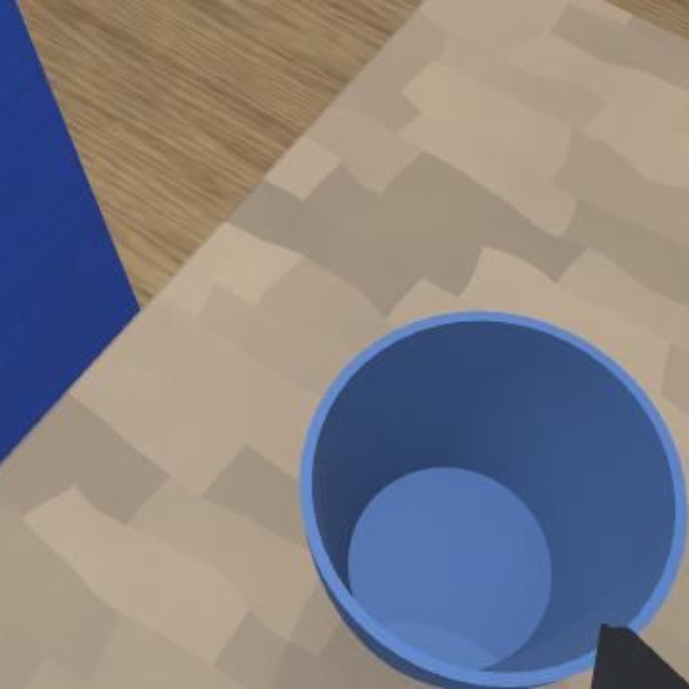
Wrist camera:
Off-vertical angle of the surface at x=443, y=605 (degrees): 90 degrees
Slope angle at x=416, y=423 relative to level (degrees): 82 degrees
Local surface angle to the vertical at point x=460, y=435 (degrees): 9 degrees
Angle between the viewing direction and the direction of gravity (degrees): 27 degrees
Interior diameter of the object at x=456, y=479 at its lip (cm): 7cm
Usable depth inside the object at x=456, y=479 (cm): 7cm
